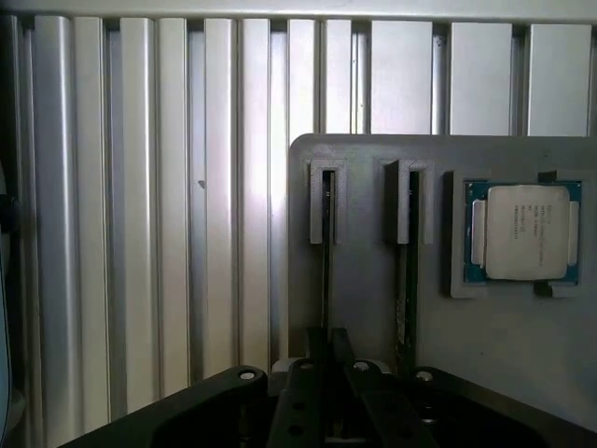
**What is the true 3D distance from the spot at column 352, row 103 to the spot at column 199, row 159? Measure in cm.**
8.0 cm.

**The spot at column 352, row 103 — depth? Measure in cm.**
18.0 cm.

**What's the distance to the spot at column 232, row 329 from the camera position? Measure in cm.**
18.3 cm.

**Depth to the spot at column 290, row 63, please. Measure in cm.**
17.8 cm.

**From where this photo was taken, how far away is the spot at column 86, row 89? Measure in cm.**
17.7 cm.

